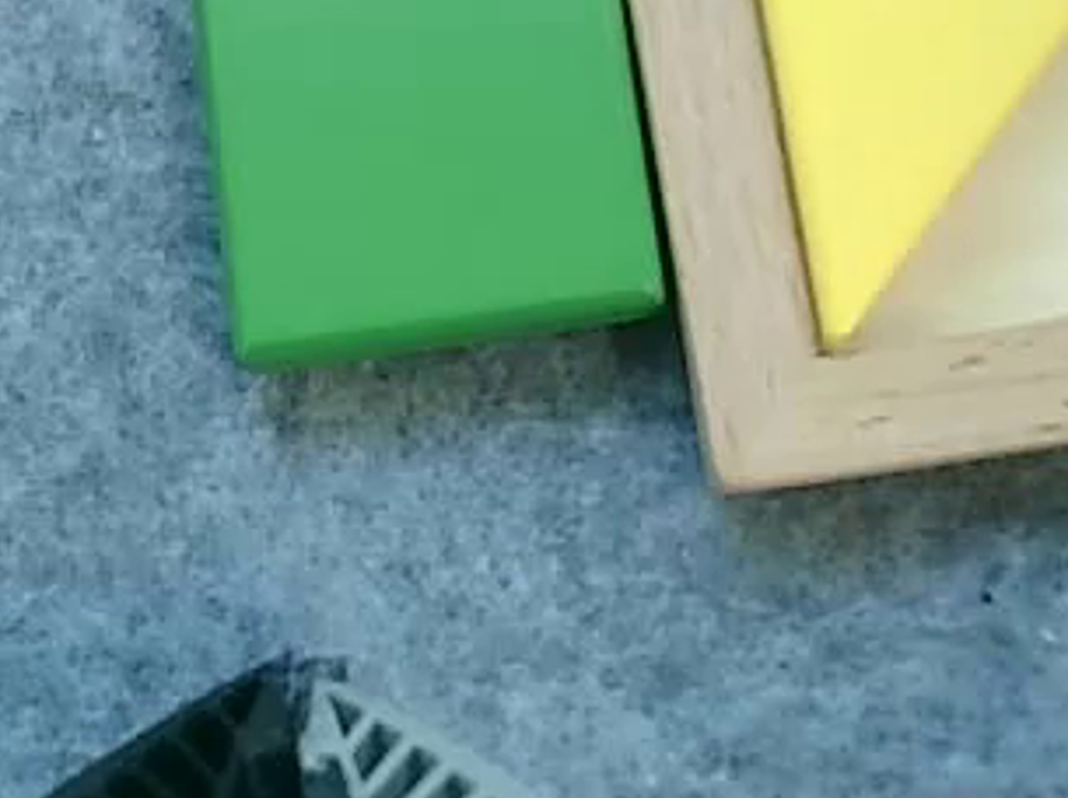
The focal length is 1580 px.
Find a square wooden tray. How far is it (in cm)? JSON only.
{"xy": [793, 411], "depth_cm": 11.9}
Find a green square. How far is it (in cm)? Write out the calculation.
Pixel: (418, 85)
Endpoints: (219, 160), (635, 100)
Size in the image = √((635 - 219)² + (160 - 100)²) = 420 px
True size ≈ 3.3 cm
Distance = focal length × true size / size in the image = 1580 × 3.3 / 420 = 12.4 cm
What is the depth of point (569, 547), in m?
0.129
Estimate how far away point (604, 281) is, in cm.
12.1
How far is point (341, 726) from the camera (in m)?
0.117
